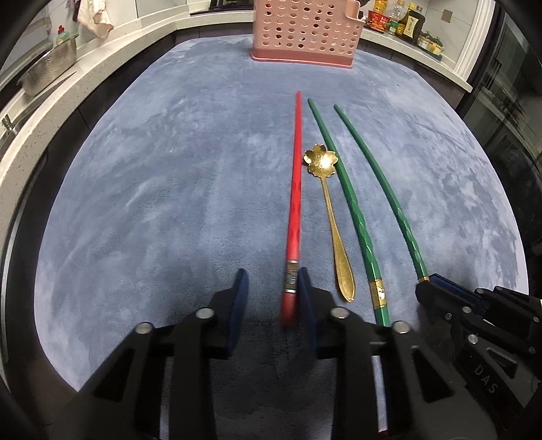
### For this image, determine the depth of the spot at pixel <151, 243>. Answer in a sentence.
From the lens, the spot at pixel <151, 243> is about 12.8 centimetres away.

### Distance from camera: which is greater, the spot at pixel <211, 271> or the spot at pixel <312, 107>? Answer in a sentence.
Of the pair the spot at pixel <211, 271> and the spot at pixel <312, 107>, the one farther out is the spot at pixel <312, 107>.

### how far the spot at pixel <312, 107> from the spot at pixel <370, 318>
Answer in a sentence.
The vector from the spot at pixel <312, 107> to the spot at pixel <370, 318> has a length of 21.4 centimetres.

